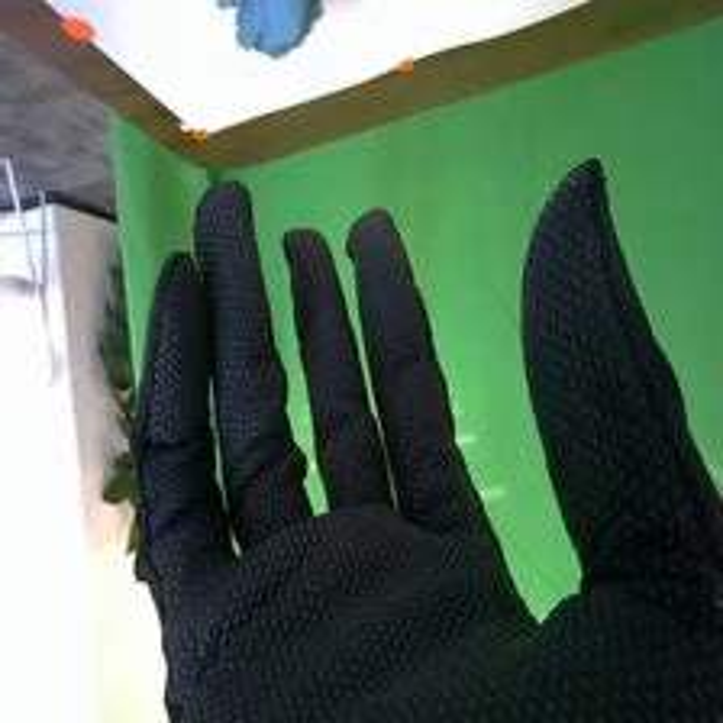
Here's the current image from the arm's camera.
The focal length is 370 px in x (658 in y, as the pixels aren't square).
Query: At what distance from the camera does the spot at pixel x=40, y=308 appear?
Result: It's about 182 cm away.
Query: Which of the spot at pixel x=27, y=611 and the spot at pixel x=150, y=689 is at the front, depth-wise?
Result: The spot at pixel x=27, y=611 is in front.
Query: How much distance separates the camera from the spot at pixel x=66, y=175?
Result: It's roughly 177 cm from the lens.
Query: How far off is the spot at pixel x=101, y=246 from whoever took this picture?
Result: I'd say 205 cm.
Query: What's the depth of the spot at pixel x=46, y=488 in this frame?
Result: It's about 184 cm away.
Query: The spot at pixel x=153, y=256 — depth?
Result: 67 cm, roughly.
